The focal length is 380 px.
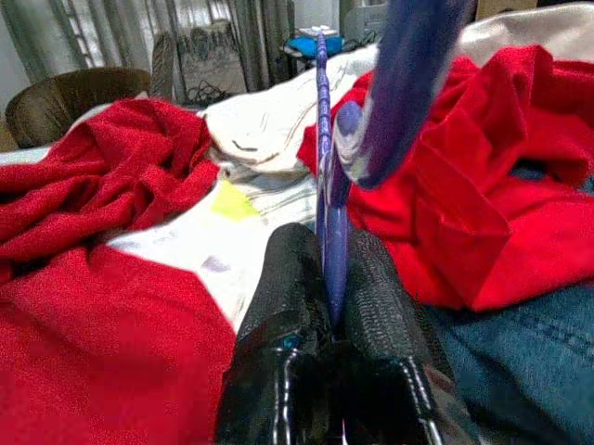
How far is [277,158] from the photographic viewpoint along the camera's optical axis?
33.3 cm

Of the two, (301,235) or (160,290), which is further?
(160,290)

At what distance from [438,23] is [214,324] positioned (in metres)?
0.136

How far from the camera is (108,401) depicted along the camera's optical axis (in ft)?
0.445

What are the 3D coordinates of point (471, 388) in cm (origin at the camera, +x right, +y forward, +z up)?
(7.8, 16.2, -7.3)

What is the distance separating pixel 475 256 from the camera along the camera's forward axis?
15.3 centimetres

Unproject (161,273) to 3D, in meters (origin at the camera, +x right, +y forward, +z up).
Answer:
(-0.060, 0.175, -0.024)

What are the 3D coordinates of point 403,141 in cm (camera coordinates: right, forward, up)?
(1.4, 4.8, 1.0)

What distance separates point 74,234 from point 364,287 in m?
0.197

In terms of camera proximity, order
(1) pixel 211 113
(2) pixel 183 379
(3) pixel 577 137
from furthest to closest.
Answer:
1. (1) pixel 211 113
2. (3) pixel 577 137
3. (2) pixel 183 379

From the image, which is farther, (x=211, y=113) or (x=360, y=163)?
(x=211, y=113)

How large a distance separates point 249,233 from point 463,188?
112 millimetres

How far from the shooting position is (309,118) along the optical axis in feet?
1.239

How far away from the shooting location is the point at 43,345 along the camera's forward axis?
161 mm

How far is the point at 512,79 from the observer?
0.191m

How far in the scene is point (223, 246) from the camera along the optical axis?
0.647ft

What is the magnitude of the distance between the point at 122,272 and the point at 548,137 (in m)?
0.240

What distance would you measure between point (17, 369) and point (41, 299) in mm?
30

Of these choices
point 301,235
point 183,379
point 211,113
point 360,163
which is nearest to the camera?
point 360,163

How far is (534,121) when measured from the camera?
0.692 ft

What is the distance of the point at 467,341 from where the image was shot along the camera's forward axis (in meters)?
0.165

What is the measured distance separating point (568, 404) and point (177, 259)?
0.577ft
